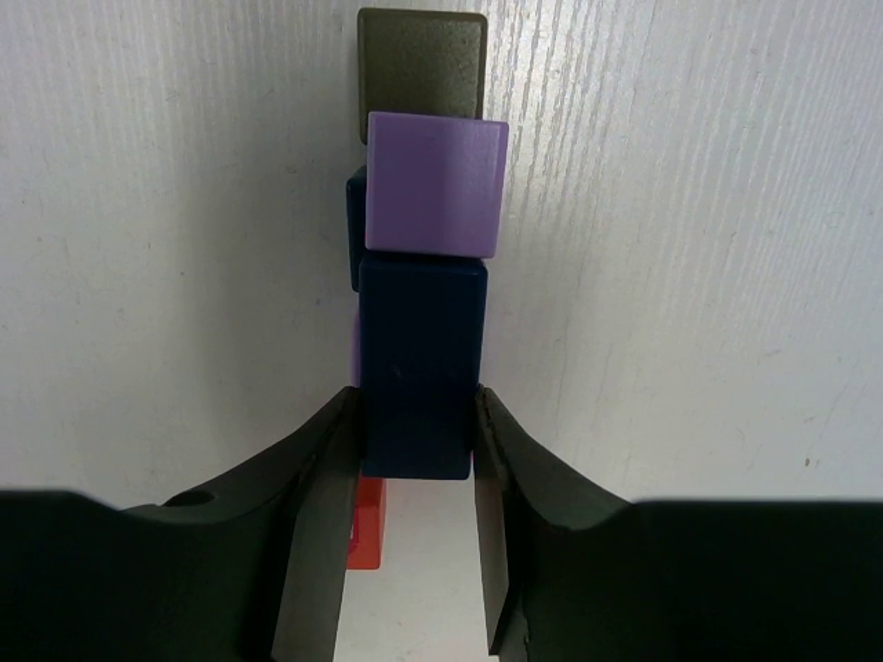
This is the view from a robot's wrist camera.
Prompt: Printing this photo line by line beginning at the top, would the dark blue block at pixel (421, 304) start printing earlier than the green block at pixel (421, 58)?
A) no
B) yes
Response: A

Prompt: Scrolling through this picture from its lower end, which of the green block at pixel (421, 58) or the purple block at pixel (436, 168) do you come across first?
A) the green block
B) the purple block
Response: B

